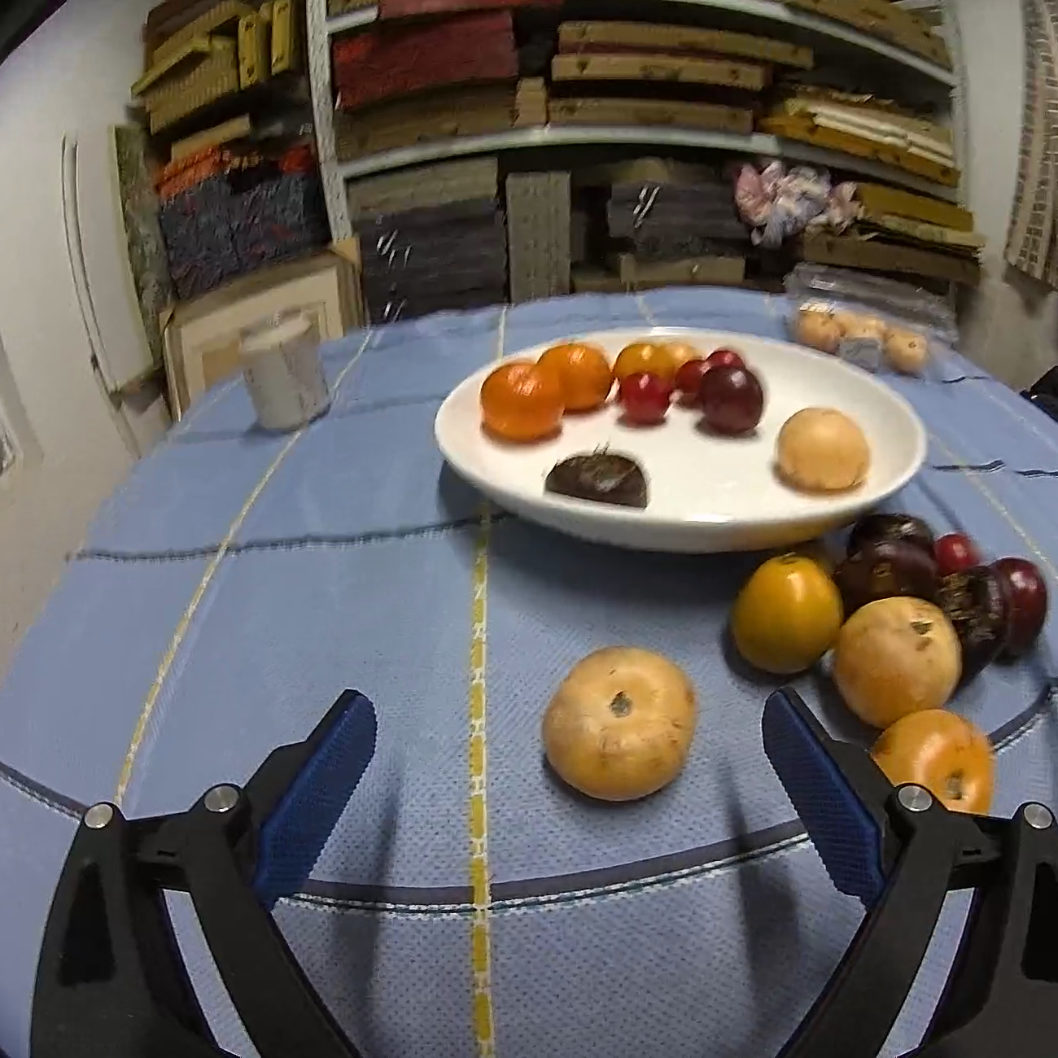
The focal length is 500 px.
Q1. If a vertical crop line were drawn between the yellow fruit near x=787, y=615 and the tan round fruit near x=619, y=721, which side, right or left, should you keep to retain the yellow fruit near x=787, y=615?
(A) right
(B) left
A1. (A) right

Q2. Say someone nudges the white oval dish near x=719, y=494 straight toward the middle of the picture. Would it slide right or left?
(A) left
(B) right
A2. (A) left

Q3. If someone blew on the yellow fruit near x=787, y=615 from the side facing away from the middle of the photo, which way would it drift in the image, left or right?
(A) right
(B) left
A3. (B) left

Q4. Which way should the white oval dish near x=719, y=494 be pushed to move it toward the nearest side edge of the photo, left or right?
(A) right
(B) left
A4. (A) right

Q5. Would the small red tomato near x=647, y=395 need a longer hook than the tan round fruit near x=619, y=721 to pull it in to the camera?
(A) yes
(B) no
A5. (A) yes

